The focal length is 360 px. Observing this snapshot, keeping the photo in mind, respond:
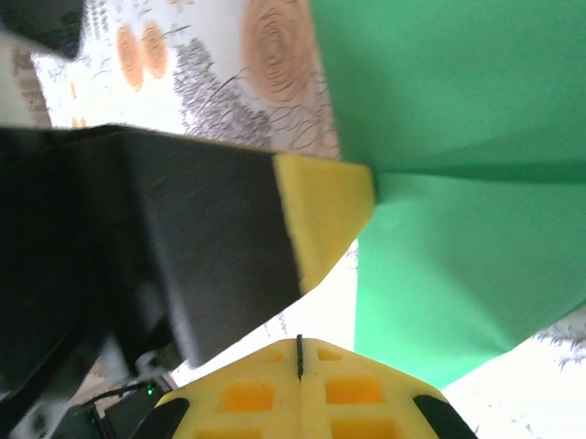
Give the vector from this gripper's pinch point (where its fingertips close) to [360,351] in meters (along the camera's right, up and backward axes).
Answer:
(0.024, -0.017, -0.048)

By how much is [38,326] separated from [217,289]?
35mm

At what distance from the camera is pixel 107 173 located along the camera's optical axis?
7.8cm

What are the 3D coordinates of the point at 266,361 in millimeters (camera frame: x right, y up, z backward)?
(-6, -31, -77)

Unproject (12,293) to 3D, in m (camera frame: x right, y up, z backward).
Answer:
(-0.048, -0.013, -0.060)

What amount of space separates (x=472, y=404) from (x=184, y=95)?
18.4 cm

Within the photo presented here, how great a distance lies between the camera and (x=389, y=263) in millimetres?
117

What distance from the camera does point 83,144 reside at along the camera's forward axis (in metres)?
0.08

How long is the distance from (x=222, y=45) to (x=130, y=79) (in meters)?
0.12

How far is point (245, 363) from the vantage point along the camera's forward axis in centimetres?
7.6

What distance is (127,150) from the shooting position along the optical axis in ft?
0.24

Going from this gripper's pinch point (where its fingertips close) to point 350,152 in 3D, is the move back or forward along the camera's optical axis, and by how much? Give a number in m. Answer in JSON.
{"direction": "forward", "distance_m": 0.023}

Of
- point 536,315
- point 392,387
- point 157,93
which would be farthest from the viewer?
point 157,93

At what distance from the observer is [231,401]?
0.07m

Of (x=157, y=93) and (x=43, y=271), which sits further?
(x=157, y=93)

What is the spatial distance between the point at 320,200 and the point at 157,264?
41 millimetres

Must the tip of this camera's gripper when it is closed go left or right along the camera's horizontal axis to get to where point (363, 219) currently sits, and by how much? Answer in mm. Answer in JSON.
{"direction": "right", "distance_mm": 19}

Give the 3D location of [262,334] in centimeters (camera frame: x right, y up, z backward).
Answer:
(-1.9, -6.5, -20.1)

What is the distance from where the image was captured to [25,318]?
63mm

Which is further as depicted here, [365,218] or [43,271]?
[365,218]

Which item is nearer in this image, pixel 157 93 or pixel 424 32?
pixel 424 32

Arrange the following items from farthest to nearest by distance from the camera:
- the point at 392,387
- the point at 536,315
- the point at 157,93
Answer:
1. the point at 157,93
2. the point at 536,315
3. the point at 392,387

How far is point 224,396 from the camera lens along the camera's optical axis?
2.62 inches

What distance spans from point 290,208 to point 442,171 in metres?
0.04

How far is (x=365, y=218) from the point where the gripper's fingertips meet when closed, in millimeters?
43

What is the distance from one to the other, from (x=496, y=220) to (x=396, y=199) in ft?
0.09

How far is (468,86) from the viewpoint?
0.08m
